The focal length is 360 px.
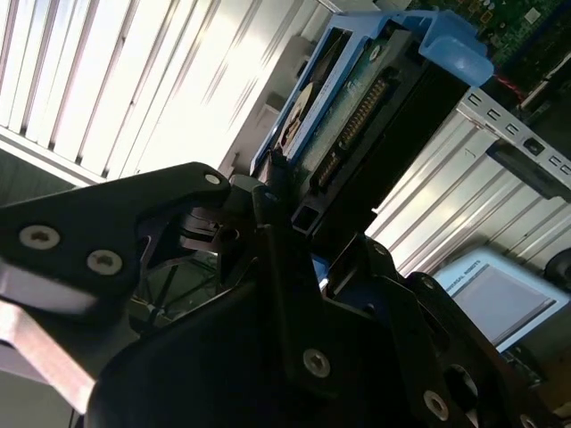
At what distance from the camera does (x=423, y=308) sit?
0.357 ft

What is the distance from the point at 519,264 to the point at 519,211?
10.8 centimetres

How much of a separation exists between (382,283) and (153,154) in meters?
0.47

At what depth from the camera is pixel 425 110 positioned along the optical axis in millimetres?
104

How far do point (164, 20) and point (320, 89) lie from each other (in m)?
0.34

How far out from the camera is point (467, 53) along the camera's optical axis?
93 mm

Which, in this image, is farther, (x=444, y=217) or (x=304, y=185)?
(x=444, y=217)

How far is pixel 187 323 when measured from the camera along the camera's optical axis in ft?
0.22

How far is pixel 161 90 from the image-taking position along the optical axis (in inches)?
18.02

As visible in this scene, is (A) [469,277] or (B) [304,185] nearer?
(B) [304,185]

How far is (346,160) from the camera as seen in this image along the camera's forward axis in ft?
0.39

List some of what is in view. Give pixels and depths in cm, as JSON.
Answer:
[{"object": "disk", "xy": [357, 99], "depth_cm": 11.7}]

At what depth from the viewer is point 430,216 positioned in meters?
0.54

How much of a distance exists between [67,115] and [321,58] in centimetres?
42.4

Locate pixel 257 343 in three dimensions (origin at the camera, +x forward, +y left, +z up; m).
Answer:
(0.071, 0.005, -0.026)

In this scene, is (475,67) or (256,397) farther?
(475,67)

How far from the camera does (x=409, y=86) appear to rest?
104mm

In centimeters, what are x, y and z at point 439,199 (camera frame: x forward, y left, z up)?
(52.6, -23.2, 2.0)
